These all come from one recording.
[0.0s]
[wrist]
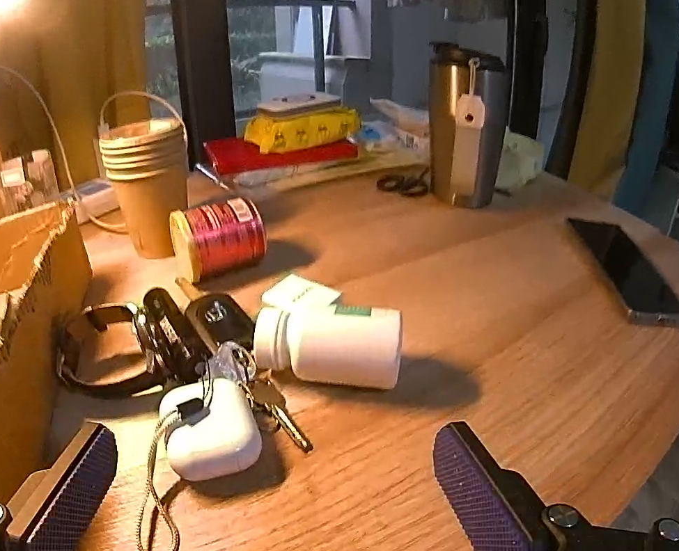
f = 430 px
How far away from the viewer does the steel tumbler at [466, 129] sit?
38.2 centimetres
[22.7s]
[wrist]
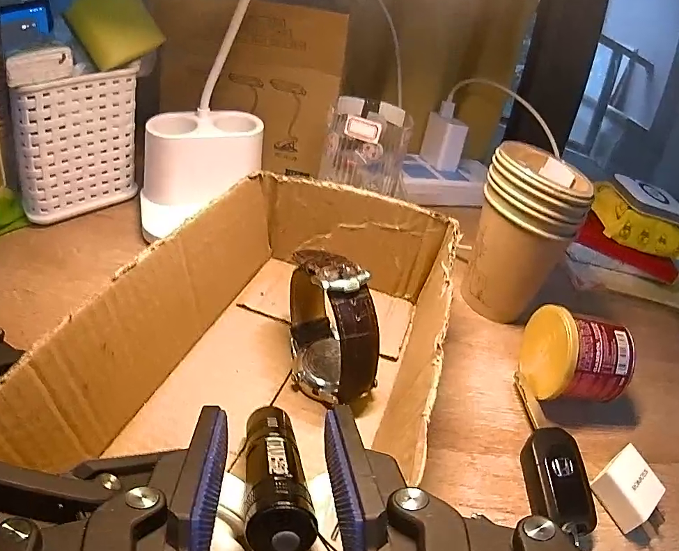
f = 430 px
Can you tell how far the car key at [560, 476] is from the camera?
18.1 centimetres
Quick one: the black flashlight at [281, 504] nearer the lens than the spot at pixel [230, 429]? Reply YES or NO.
YES
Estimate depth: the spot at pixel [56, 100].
22.7 centimetres
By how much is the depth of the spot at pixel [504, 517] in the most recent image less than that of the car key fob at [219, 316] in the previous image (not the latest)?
7.9 centimetres
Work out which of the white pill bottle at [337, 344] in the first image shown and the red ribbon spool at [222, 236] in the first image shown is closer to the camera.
The white pill bottle
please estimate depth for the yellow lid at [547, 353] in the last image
23.0 centimetres
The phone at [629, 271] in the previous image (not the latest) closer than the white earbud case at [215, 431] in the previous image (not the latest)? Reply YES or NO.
NO
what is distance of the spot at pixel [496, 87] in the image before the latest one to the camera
36.3 centimetres
